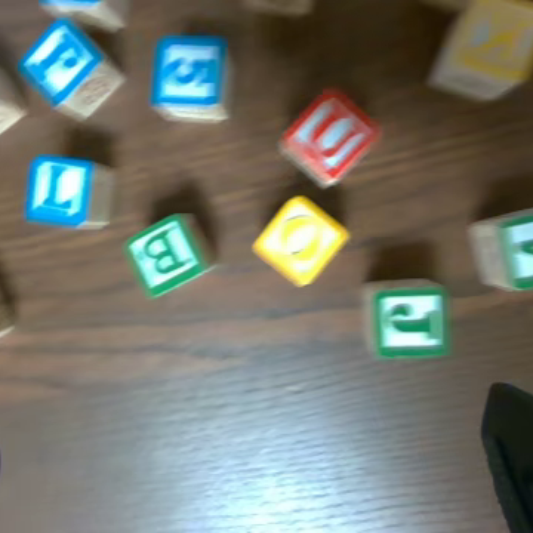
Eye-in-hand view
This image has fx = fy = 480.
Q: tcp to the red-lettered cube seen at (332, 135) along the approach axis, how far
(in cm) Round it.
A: 14 centimeters.
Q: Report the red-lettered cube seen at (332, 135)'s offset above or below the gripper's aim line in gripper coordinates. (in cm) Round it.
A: Up: 4 centimeters.
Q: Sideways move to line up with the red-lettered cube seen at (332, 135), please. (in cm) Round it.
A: Right: 5 centimeters.
